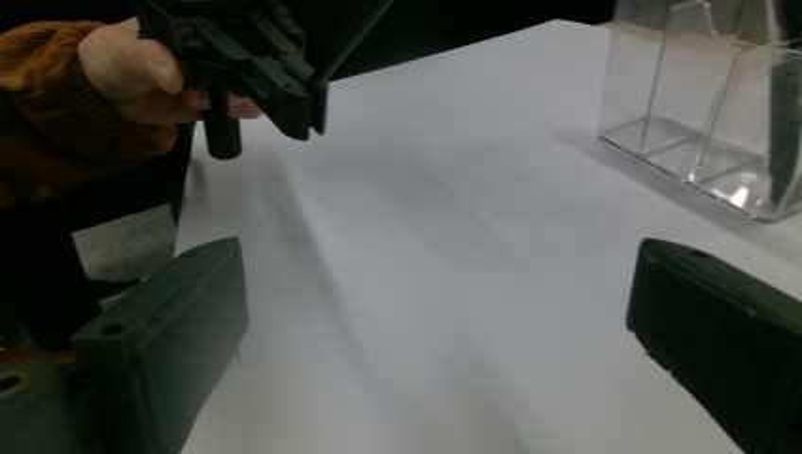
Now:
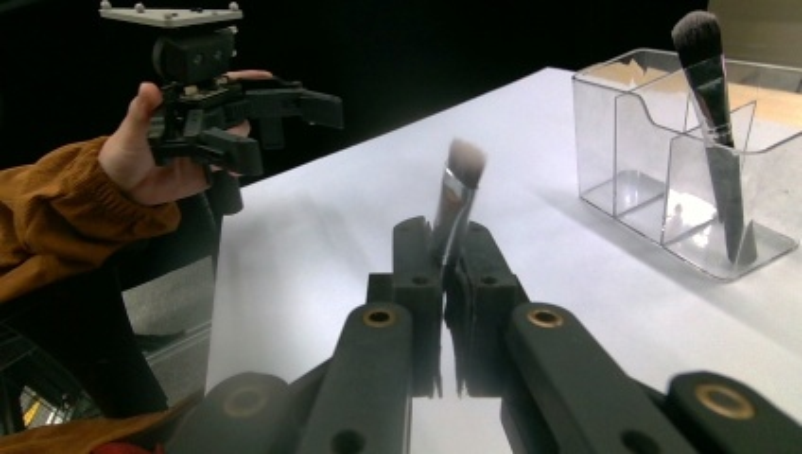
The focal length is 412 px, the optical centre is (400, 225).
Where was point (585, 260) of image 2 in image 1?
[607, 196]
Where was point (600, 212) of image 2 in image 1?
[622, 152]
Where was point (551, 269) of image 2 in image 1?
[570, 203]
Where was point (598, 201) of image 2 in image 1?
[621, 141]
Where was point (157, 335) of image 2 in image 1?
[109, 281]
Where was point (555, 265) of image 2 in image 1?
[574, 200]
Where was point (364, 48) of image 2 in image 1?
out of view
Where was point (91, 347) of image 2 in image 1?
[27, 267]
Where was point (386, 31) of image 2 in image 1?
out of view
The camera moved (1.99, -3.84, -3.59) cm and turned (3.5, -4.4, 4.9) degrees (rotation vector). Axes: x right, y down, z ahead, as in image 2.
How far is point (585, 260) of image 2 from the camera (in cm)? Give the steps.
Same point in image 1: (607, 196)
Lens distortion: small
Corrected for the turn = (607, 196) rotated by (-3.5, 4.4, -4.9) degrees = (645, 201)
Parallax in x = 645 - 585 = 60 px
Pixels from centre = 645 - 400 = 245 px
Depth = (focal length · move right - pixels from centre · move ahead) / parallax = (412 · 1.99 - 245 · (-3.59)) / 60 = (819.88 - (-879.55)) / 60 = 1699.43 / 60 = 28.3 cm
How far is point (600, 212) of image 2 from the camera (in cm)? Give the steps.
Same point in image 1: (622, 152)
Lens distortion: small
Corrected for the turn = (622, 152) rotated by (-3.5, 4.4, -4.9) degrees = (656, 154)
Parallax in y = 154 - 212 = -58 px
Pixels from centre = 154 - 225 = -71 px
Depth = (focal length · move down - pixels from centre · move ahead) / parallax = (412 · (-3.84) - (-71) · (-3.59)) / (-58) = (-1582.08 - 254.89) / (-58) = -1836.97 / (-58) = 31.7 cm
